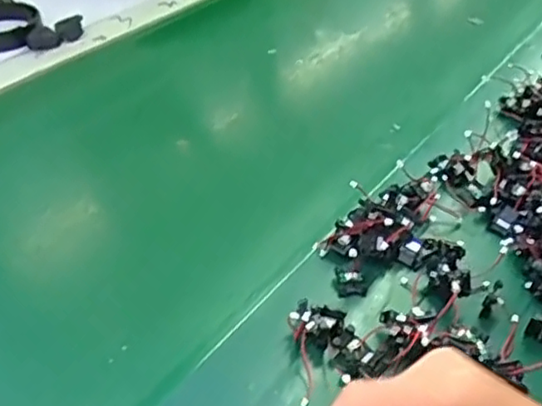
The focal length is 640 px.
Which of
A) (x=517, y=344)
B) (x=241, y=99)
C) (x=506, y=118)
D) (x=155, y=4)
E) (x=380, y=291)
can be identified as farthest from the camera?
(x=241, y=99)

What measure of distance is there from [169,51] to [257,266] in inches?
21.39

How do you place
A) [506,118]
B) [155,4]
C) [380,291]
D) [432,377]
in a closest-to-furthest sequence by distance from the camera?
[432,377] < [380,291] < [506,118] < [155,4]

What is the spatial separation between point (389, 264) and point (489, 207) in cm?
10.8

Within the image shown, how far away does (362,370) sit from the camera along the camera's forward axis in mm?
406

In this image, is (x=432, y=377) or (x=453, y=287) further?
(x=453, y=287)

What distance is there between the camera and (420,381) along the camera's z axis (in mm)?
249

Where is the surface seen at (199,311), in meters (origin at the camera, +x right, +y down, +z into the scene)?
(-0.176, 0.269, 1.579)

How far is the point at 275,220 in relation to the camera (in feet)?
4.720

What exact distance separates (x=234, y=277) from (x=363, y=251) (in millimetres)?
1039

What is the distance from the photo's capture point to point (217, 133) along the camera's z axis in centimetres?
135.9

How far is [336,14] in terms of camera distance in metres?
1.388

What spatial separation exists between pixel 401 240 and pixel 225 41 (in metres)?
0.754

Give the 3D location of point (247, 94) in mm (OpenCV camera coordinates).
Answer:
(-47, -216, 1254)

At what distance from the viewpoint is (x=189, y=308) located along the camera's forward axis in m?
1.594

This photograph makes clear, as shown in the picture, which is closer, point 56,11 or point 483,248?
point 483,248

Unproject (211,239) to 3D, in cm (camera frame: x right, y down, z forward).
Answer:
(-14.1, 8.6, 151.1)

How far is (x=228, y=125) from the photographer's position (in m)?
1.328

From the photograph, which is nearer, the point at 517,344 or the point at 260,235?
the point at 517,344

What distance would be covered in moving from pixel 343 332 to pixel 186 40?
0.851m

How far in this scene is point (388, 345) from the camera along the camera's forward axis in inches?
16.89

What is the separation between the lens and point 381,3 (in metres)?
1.473

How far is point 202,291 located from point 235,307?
93 mm
